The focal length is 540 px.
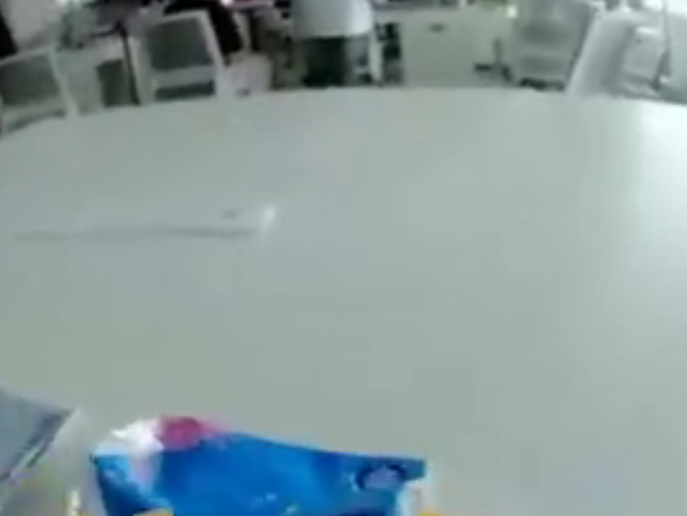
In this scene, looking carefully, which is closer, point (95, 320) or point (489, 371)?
point (489, 371)

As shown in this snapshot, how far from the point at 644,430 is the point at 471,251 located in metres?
0.204

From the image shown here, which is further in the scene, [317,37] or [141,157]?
[317,37]

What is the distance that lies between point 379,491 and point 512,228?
1.002 ft

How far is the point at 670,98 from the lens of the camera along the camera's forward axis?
5.238 ft

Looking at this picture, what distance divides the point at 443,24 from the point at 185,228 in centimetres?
275.5

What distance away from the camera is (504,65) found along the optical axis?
291.6cm

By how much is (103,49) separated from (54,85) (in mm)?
1089

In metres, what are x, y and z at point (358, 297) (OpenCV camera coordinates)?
(0.011, 0.027, 0.367)

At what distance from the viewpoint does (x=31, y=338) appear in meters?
0.339

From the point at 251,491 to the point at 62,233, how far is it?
0.399 m

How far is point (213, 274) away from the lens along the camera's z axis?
40.6cm

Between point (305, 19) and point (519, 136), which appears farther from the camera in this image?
point (305, 19)

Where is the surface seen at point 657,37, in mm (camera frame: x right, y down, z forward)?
(1361, -944, 1893)

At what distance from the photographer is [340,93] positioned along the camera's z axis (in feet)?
3.110

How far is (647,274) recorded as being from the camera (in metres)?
0.371

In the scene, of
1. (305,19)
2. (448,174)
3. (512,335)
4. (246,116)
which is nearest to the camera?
(512,335)

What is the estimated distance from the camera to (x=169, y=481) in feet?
0.698

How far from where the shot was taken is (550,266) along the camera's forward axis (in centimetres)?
39.0

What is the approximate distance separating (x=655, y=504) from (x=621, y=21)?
167.9cm

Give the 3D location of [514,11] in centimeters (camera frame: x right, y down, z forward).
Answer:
(101.6, -142.1, 280.0)

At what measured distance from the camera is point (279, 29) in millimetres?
2959

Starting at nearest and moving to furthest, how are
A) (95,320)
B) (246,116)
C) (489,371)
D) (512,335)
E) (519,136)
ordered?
(489,371), (512,335), (95,320), (519,136), (246,116)
